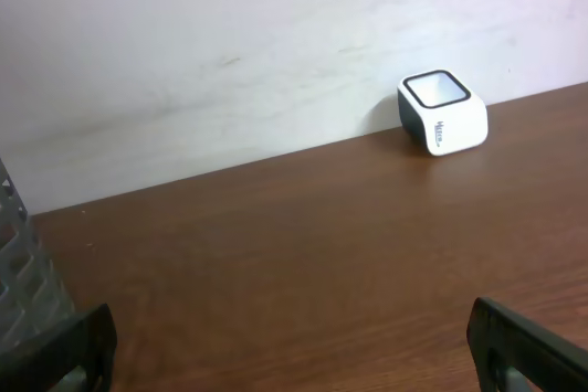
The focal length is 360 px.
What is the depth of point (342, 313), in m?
0.31
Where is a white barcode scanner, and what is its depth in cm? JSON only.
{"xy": [441, 108], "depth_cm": 48.4}
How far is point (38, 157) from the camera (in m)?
0.60
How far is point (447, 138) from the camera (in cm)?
49.0
